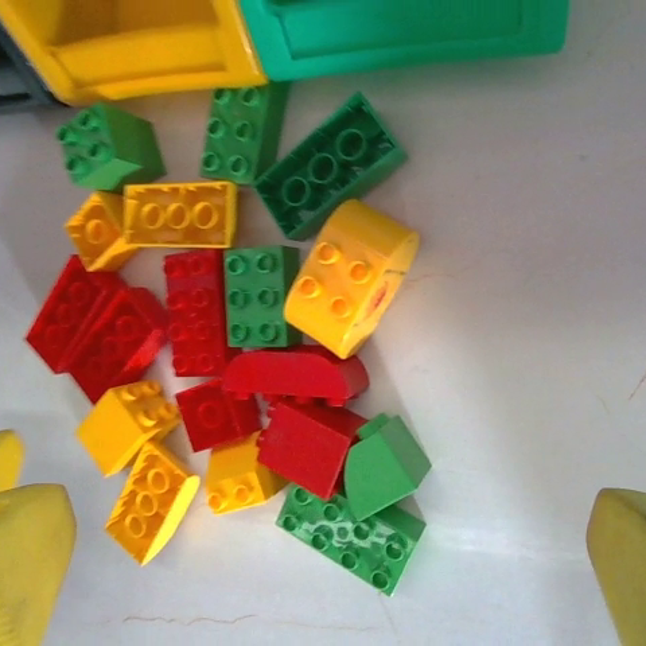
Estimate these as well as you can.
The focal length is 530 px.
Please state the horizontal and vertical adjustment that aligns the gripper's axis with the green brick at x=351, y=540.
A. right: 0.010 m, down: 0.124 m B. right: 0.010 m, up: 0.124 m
A
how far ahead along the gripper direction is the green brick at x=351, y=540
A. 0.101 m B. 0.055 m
A
